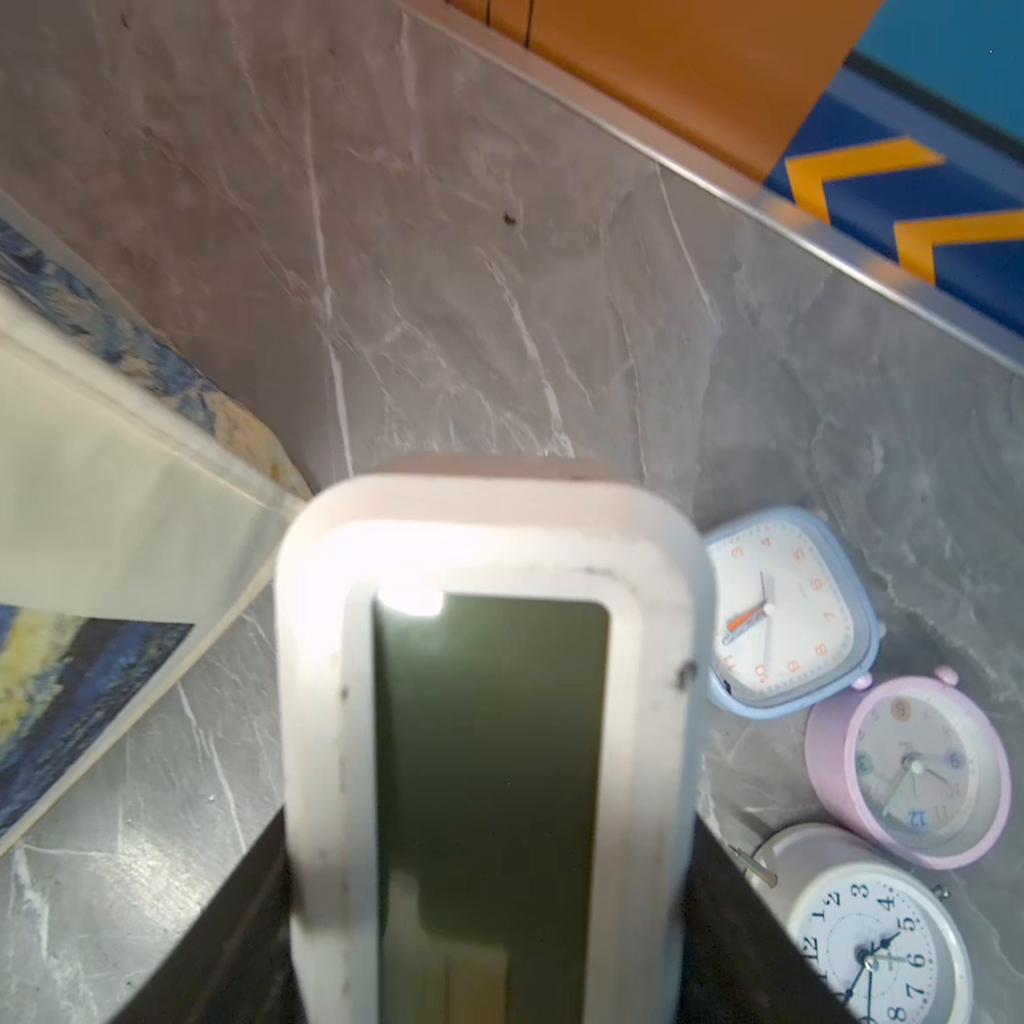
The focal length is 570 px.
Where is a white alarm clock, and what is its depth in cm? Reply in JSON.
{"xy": [486, 539], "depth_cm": 6.0}
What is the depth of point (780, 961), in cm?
5.5
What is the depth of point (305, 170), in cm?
38.6
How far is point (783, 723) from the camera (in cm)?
32.0
